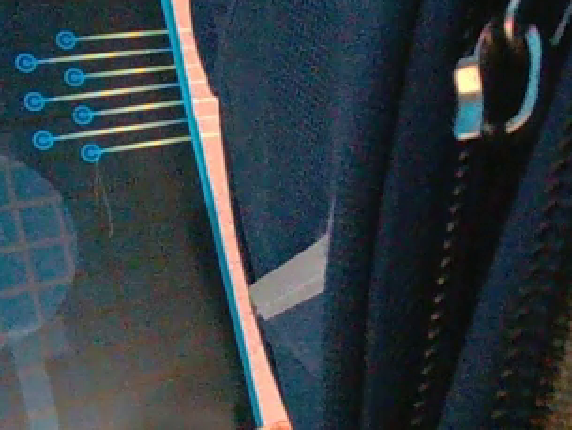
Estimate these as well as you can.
Prompt: camera to the metal zip slider located at (x=503, y=72) distance pls
Roughly is fine.
Response: 6 centimetres

Prompt: Let me check the distance from the point at (x=407, y=368) to the metal zip slider located at (x=503, y=72). Roughly is fine.
Response: 3 centimetres

Prompt: Distance of the point at (x=407, y=368) from the lens? Roughly is fine.
Response: 7 centimetres

Prompt: Is the point at (x=53, y=427) less than 100 centimetres from the camera? Answer yes or no.
Response: yes

